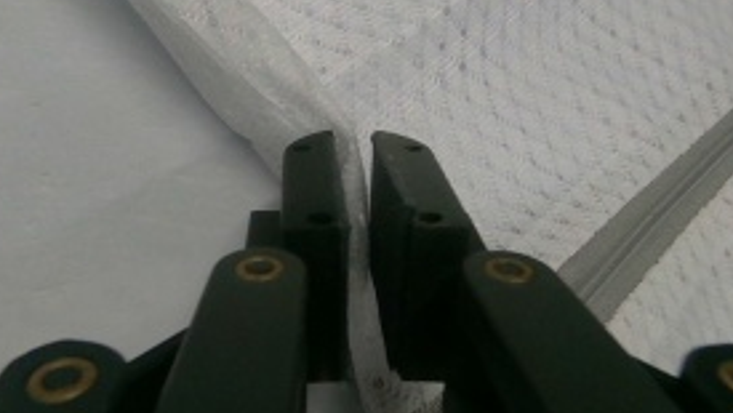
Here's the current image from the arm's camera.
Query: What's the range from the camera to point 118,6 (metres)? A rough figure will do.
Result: 0.10
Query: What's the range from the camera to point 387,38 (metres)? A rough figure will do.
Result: 0.14
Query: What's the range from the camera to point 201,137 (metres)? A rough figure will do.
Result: 0.11
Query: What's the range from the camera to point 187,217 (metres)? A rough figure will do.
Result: 0.11
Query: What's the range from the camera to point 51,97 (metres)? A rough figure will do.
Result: 0.11
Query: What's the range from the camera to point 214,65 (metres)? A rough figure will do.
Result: 0.10
